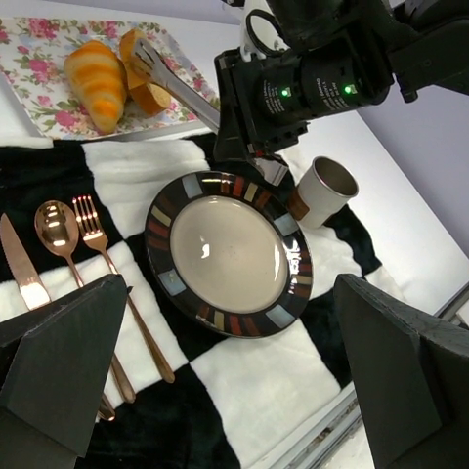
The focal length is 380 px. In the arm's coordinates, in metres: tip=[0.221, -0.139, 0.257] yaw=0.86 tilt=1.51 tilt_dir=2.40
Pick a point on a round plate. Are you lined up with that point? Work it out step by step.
Round plate: at (228, 251)
Spot straight below the gripper: (105, 403)
Gap right in the image ≈ 0.109 m
Gap up in the image ≈ 0.185 m
Image right, in the arm's axes = (cos(yaw), sin(yaw)) = (cos(0.86), sin(0.86)) = (0.652, 0.758)
Image up, in the arm's axes = (-sin(yaw), cos(yaw)) = (-0.758, 0.652)
Move = gap right × image right + gap up × image up = 0.109 × (0.652, 0.758) + 0.185 × (-0.758, 0.652) = (-0.069, 0.203) m
Goal = tip + move = (0.221, -0.139) + (-0.069, 0.203) = (0.152, 0.064) m
Length of the move = √((-0.069)² + 0.203²) = 0.214 m
Lined up (within 0.02 m)? 0.214 ≥ 0.02, so no
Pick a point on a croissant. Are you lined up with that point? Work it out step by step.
Croissant: at (94, 70)
Spot straight below the gripper: (105, 403)
Gap right in the image ≈ -0.099 m
Gap up in the image ≈ 0.374 m
Image right, in the arm's axes = (cos(yaw), sin(yaw)) = (cos(0.86), sin(0.86)) = (0.652, 0.758)
Image up, in the arm's axes = (-sin(yaw), cos(yaw)) = (-0.758, 0.652)
Move = gap right × image right + gap up × image up = -0.099 × (0.652, 0.758) + 0.374 × (-0.758, 0.652) = (-0.348, 0.169) m
Goal = tip + move = (0.221, -0.139) + (-0.348, 0.169) = (-0.127, 0.030) m
Length of the move = √((-0.348)² + 0.169²) = 0.387 m
Lined up (within 0.02 m)? 0.387 ≥ 0.02, so no
